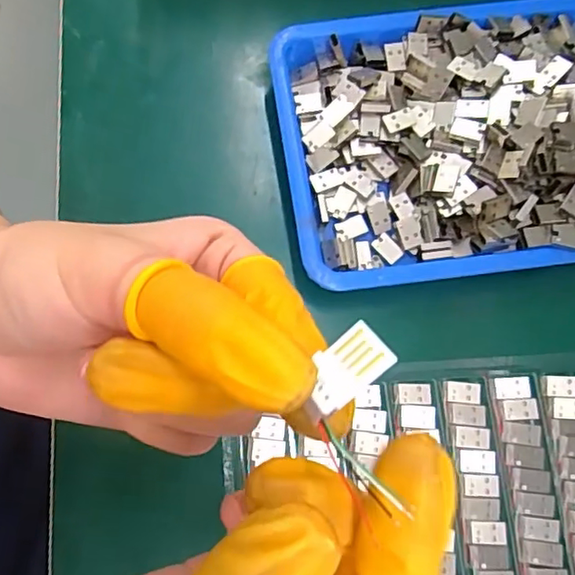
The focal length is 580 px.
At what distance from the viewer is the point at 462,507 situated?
0.315m

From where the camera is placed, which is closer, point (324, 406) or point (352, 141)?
point (324, 406)

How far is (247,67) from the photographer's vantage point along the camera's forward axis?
1.280ft

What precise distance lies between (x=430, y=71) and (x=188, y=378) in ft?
0.997

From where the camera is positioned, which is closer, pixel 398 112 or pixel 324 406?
pixel 324 406

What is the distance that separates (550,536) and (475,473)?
0.049 m

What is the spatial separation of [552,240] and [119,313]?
28.2 cm

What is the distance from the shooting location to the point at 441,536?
0.351 feet

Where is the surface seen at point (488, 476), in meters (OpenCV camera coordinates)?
(0.107, 0.103, 0.317)

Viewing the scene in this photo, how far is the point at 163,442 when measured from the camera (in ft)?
0.510

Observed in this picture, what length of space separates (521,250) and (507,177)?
0.140 feet

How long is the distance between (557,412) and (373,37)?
0.825ft

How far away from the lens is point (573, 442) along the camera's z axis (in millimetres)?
328

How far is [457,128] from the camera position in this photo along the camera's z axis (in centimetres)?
36.0

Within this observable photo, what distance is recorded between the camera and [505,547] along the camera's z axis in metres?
0.309

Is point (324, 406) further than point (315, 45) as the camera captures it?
No

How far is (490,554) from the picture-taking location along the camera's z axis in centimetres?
30.7

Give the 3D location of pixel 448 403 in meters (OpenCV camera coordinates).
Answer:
(0.089, 0.066, 0.331)

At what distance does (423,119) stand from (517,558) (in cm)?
25.1

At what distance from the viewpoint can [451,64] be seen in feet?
1.203

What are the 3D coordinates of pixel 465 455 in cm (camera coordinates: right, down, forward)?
(9.6, 9.3, 32.2)
